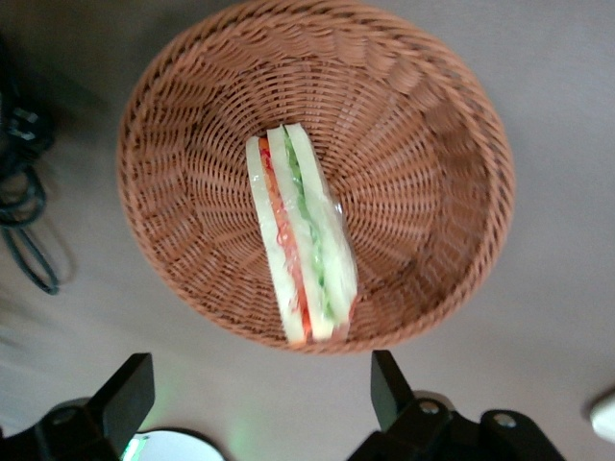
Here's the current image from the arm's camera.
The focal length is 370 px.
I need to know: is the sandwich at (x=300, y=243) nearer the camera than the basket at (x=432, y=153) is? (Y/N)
Y
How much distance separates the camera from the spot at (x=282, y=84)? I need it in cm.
26.9 cm
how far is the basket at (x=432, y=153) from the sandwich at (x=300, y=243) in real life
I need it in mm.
129 mm
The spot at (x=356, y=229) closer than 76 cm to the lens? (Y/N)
Y
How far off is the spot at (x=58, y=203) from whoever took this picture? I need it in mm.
370 mm
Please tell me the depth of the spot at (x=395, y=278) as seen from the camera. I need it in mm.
348 mm
